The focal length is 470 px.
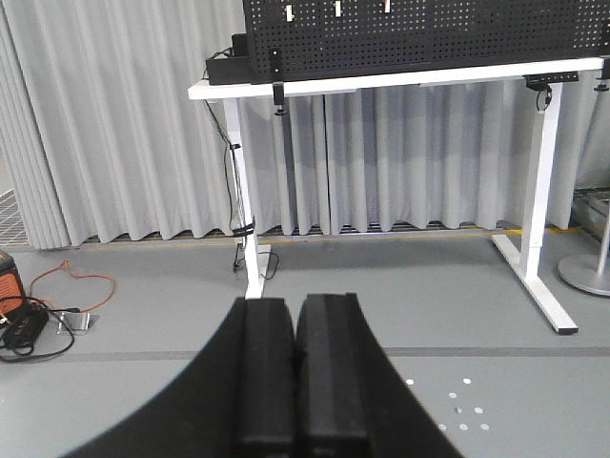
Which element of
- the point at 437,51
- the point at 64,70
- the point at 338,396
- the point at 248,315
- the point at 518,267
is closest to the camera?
the point at 338,396

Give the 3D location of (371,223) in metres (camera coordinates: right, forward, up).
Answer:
(0.371, 2.242, -0.075)

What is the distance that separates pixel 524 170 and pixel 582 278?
55.0cm

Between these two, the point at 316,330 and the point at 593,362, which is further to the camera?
the point at 593,362

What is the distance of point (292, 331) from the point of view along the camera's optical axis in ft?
0.349

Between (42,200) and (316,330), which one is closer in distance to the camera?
(316,330)

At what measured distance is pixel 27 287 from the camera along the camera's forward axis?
80.56 inches

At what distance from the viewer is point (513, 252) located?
195.6 centimetres

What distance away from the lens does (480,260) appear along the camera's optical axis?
1.949 m

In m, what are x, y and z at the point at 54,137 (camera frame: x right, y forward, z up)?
(-1.078, 2.134, 0.317)

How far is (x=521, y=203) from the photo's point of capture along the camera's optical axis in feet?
7.002

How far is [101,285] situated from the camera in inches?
78.63

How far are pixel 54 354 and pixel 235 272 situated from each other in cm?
72.6

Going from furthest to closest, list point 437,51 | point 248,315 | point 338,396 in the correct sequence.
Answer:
1. point 437,51
2. point 248,315
3. point 338,396

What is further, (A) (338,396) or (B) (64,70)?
(B) (64,70)

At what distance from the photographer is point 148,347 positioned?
1.584 metres

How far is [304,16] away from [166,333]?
113.3 cm

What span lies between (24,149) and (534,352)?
2151mm

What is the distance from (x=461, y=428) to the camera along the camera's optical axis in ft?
3.911

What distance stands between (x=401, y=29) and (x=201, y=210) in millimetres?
1334

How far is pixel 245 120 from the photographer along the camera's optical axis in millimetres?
2064

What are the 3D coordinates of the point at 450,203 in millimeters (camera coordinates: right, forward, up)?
(716, 2150, 20)

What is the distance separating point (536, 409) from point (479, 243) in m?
0.961
